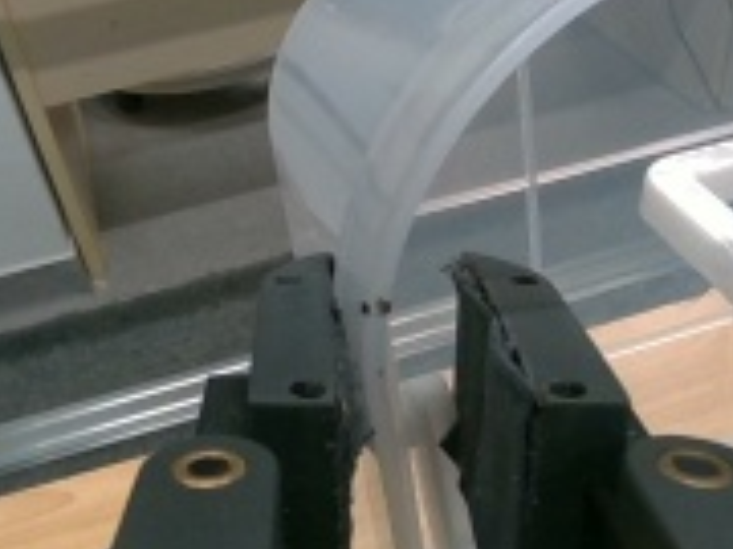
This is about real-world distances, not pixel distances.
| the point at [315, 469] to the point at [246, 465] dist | 10 millimetres |
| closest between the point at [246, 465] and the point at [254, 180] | the point at [246, 465] |
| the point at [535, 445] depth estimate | 79 millimetres |
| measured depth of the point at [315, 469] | 80 millimetres |
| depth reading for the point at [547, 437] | 79 millimetres |
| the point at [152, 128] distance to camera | 1851 millimetres |
